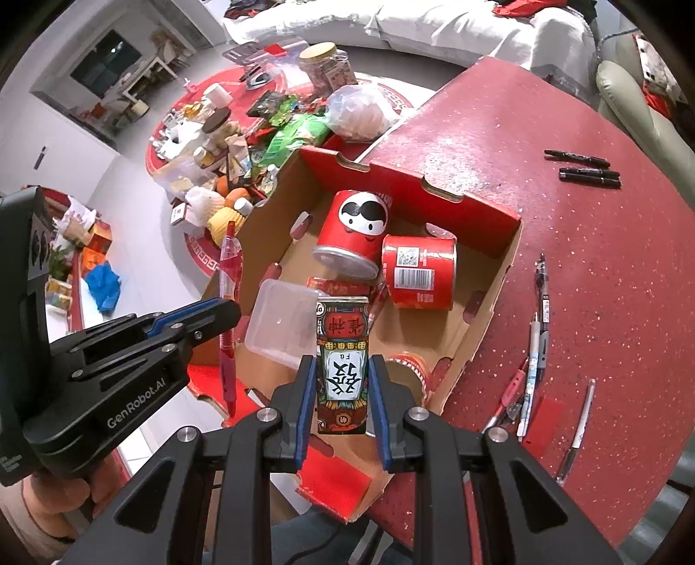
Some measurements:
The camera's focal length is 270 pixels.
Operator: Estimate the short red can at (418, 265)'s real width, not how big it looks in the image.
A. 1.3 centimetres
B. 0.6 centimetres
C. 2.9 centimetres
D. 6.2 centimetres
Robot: D
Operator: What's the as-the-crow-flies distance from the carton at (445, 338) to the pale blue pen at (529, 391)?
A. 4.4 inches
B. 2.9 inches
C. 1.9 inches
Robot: A
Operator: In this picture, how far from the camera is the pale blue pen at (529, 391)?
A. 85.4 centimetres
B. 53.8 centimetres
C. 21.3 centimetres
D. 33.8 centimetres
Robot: C
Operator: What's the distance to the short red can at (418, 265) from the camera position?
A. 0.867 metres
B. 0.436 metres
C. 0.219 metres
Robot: C
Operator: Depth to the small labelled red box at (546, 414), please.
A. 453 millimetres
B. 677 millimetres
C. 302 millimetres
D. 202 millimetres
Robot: D
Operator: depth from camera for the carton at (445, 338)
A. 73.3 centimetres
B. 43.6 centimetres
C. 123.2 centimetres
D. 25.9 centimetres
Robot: D
